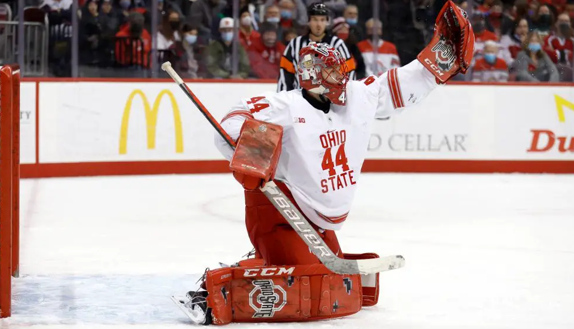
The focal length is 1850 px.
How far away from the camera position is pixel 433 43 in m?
6.50

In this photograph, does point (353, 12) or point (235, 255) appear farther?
point (353, 12)

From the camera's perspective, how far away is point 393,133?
1656 centimetres

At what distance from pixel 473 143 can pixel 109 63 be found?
3.47 m

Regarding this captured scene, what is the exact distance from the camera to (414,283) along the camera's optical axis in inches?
296

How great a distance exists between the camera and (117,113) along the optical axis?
15.4m

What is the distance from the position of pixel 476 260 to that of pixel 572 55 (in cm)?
869

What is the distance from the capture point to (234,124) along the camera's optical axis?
607 centimetres

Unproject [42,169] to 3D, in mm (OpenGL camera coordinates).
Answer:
(-1978, -38, -15010)

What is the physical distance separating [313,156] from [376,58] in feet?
34.8

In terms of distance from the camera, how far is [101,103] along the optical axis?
50.3 ft

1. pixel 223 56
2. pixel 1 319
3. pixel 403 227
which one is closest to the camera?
pixel 1 319

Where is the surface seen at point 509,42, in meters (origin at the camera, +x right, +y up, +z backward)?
(2.05, 1.13, -17.06)

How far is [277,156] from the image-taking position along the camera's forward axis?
579 centimetres

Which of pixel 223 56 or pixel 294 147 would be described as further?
pixel 223 56

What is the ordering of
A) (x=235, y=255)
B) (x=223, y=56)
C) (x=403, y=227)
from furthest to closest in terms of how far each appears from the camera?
(x=223, y=56), (x=403, y=227), (x=235, y=255)

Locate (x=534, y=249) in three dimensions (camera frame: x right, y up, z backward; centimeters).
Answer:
(123, -42, -920)

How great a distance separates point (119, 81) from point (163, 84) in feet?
1.27

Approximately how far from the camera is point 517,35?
17.1 metres

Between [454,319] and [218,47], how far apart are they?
10226 mm

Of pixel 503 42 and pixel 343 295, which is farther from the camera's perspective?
pixel 503 42

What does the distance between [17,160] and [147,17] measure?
28.0 ft

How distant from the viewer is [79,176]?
50.0ft
